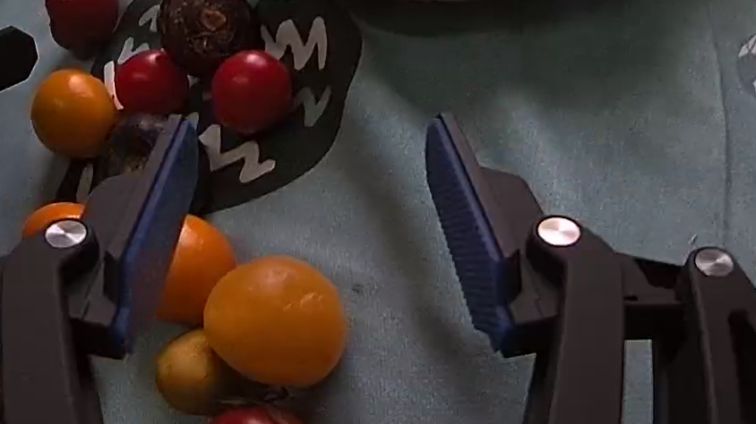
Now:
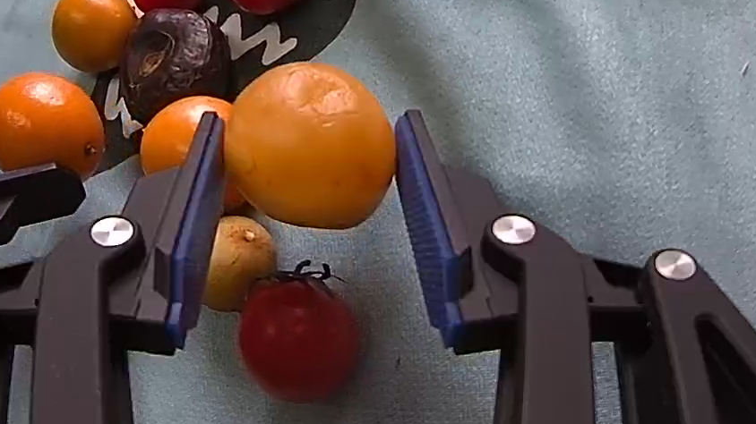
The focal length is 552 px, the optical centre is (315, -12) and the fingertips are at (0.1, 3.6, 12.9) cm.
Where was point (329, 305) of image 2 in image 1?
out of view
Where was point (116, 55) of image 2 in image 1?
[95, 149]
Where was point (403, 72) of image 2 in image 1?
[377, 211]
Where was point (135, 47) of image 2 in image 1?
[116, 148]
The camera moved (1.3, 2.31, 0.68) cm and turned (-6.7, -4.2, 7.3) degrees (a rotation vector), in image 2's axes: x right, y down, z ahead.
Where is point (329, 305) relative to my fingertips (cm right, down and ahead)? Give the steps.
Same point in image 1: out of view, so can't triangulate
Estimated depth ≈ 11.0 cm
Right of the camera ≈ 0.3 cm
Down from the camera ≈ 7.2 cm
Offset = (right, down, depth) - fingertips = (0.3, 7.2, 11.0) - (0.1, 3.6, 12.9) = (0.2, 3.6, -1.9) cm
Between the fingers? no
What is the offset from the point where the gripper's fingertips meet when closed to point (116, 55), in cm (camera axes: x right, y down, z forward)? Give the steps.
Same point in image 1: (95, 149)
Lens distortion: too large to triangulate
Estimated depth ≈ 21.0 cm
Right of the camera ≈ -8.0 cm
Down from the camera ≈ 2.7 cm
Offset = (right, down, depth) - fingertips = (-8.0, 2.7, 21.0) - (0.1, 3.6, 12.9) = (-8.1, -0.9, 8.1) cm
Between the fingers? no
